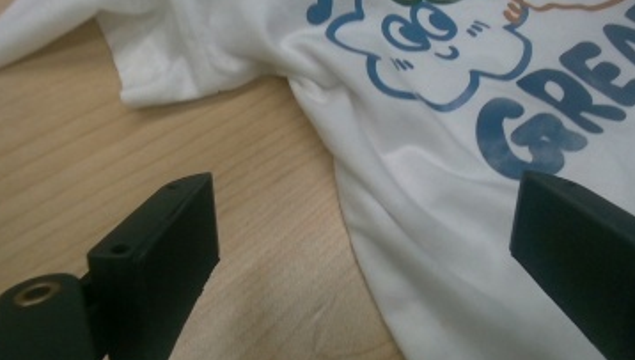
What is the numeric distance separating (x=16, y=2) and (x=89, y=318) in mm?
197

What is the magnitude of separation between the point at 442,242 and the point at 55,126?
0.161 meters

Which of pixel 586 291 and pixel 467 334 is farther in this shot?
pixel 467 334

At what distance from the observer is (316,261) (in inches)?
5.26

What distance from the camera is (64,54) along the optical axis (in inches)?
7.12

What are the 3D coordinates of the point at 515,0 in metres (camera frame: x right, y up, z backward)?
(0.104, 0.094, -0.196)

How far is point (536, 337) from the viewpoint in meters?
0.121

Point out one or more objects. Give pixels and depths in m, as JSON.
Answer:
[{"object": "short sleeve", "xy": [64, 18], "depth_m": 0.165}]

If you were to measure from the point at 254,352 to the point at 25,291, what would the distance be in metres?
0.074

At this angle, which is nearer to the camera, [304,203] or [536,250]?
[536,250]

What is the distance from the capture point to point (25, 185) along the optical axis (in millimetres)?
148

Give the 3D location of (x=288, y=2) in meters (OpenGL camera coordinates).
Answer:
(-0.012, 0.072, -0.155)

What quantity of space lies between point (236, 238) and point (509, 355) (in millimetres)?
96

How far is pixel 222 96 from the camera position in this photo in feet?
0.551

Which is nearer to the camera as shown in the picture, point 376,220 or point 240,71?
point 376,220

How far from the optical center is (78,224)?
14.1 centimetres

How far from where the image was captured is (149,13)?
17.4 cm

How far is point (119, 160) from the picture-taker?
15.3cm
